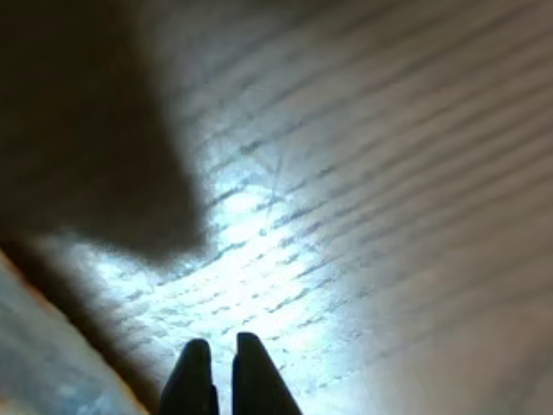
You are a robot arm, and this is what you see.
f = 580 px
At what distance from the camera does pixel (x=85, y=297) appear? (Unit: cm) 10.4 centimetres
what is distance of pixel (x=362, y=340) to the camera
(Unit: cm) 12.8 centimetres
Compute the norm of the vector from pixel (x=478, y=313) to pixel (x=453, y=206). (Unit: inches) 1.2 inches
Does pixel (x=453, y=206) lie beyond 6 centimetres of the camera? yes
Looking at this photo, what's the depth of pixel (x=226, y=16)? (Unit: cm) 8.5 centimetres
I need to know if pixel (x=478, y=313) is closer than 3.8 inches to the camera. no
